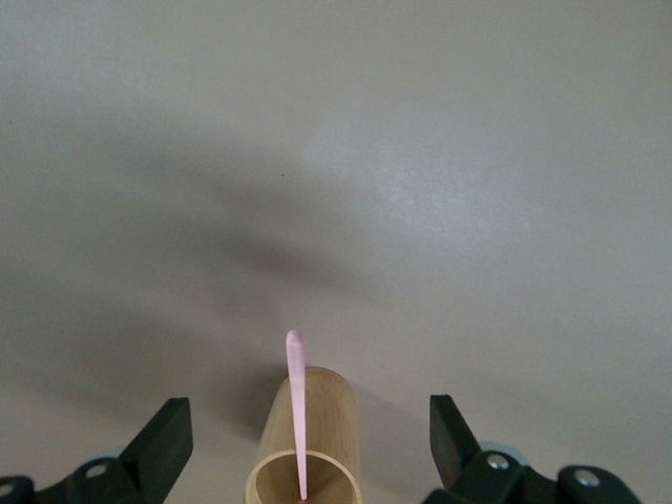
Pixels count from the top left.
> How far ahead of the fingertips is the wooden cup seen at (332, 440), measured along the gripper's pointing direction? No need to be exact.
approx. 11 cm
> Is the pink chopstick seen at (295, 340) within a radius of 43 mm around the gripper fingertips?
yes
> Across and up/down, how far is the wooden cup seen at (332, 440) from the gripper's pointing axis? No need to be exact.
right by 1 cm, down by 9 cm
